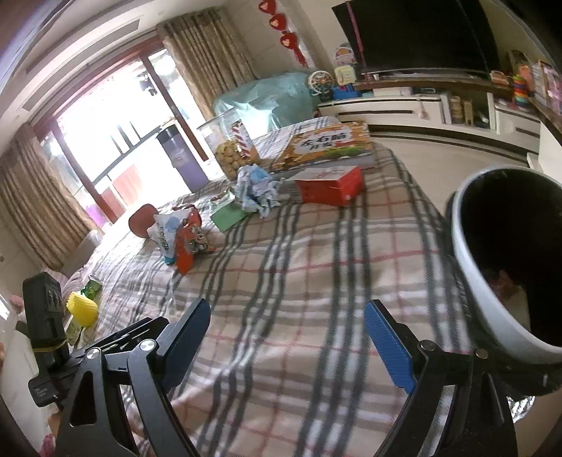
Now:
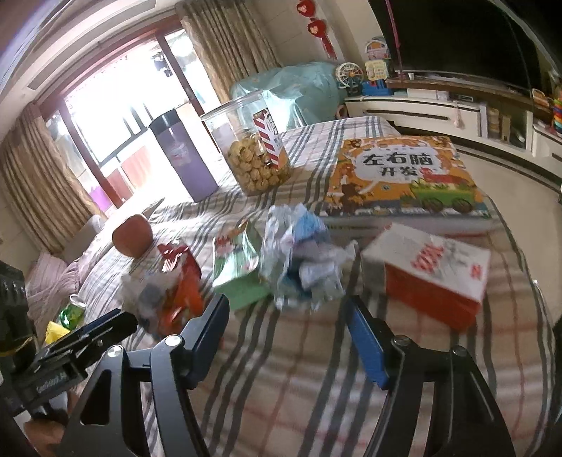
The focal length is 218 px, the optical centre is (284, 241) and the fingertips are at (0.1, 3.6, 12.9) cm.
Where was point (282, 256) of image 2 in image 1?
[244, 183]
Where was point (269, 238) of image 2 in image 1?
[238, 179]
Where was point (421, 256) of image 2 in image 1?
[317, 176]
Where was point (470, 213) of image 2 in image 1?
[357, 156]
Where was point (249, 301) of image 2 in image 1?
[231, 224]
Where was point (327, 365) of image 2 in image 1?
[272, 238]
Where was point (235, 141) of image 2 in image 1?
[220, 144]
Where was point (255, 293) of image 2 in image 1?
[235, 218]
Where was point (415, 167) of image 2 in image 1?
[332, 142]
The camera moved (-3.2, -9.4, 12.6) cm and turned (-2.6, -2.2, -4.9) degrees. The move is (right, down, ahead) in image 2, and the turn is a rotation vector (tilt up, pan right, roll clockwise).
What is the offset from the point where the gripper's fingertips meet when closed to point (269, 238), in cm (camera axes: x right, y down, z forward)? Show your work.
Match in image 1: (238, 179)
Lens distortion: too large to triangulate
Depth by eye ~ 13.8 cm
Right of the camera = (x - centre x) * depth / focal length = (269 - 284) * 13.8 / 218 = -0.9 cm
Down from the camera = (y - centre y) * depth / focal length = (238 - 241) * 13.8 / 218 = -0.2 cm
From the fingertips = (right, down, depth) - fingertips = (-0.9, -0.2, 13.8) - (0.1, 3.6, 12.9) = (-1.0, -3.8, 0.9) cm
Is that point where the fingertips would close? no
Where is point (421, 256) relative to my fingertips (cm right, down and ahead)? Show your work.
Match in image 1: (317, 176)
Lens distortion: too large to triangulate
Depth by eye ~ 11.4 cm
Right of the camera ~ 8.4 cm
Down from the camera ~ 0.9 cm
From the fingertips = (right, down, depth) - fingertips = (8.4, 0.9, 11.4) - (0.1, 3.6, 12.9) = (8.3, -2.7, -1.5) cm
Is that point where the fingertips would close? no
